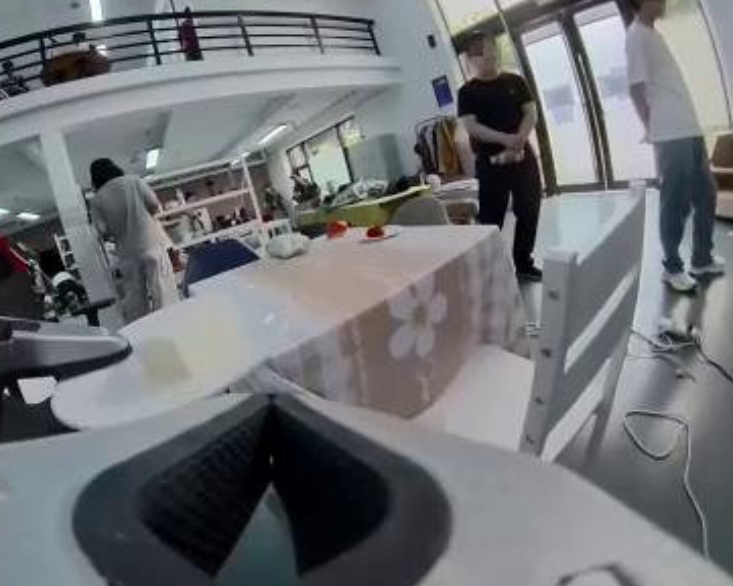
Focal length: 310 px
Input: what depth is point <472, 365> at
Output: 81.1 cm.
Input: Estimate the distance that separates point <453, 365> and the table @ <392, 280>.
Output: 28.6 cm.
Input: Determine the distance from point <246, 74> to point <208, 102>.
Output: 60.7 cm.
